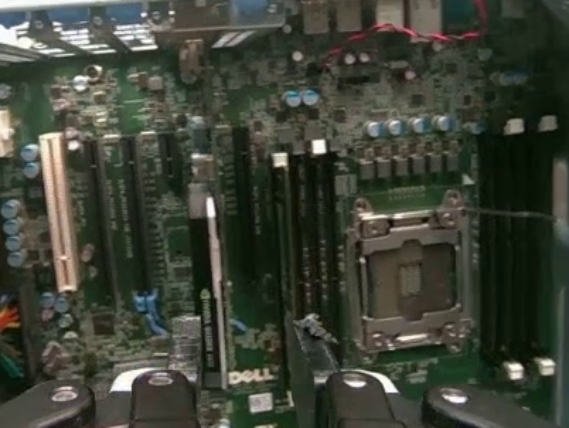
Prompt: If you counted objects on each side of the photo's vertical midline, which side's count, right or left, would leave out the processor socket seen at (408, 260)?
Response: left

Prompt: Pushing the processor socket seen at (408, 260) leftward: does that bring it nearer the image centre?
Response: yes

